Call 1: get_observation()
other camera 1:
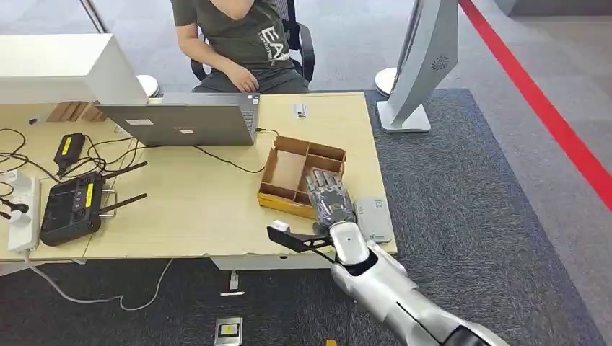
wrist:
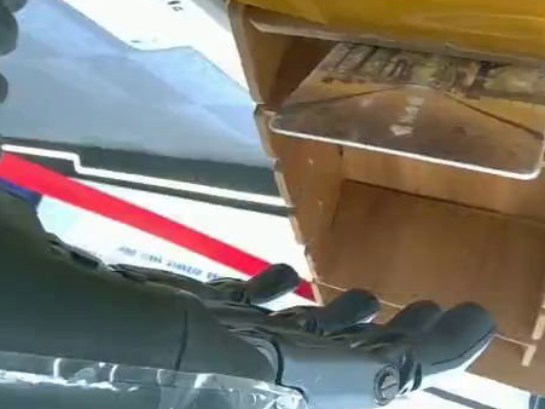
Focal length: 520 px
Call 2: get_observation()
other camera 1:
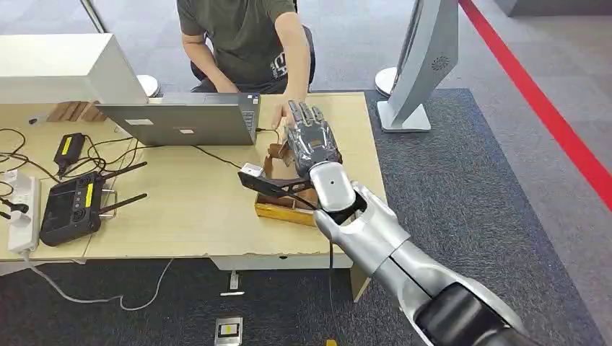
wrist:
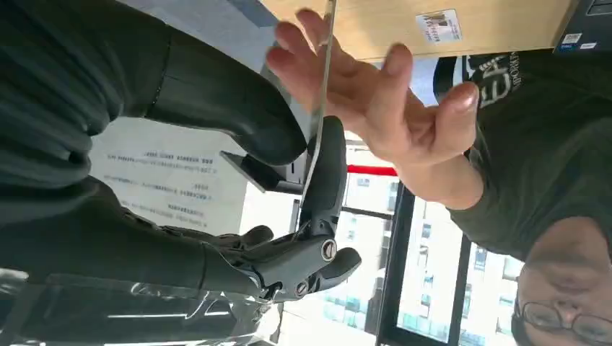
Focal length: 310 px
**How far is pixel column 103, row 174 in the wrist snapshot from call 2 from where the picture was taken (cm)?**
Close to 441.0 cm.

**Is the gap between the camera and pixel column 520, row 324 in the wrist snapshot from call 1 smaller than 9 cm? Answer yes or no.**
No.

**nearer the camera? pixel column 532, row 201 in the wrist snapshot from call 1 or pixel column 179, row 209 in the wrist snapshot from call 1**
It looks like pixel column 532, row 201 in the wrist snapshot from call 1 is nearer.

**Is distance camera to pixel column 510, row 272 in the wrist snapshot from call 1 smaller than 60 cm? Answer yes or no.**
Yes.

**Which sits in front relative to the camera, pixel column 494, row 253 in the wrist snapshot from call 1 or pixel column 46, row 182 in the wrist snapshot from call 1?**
It's pixel column 494, row 253 in the wrist snapshot from call 1.

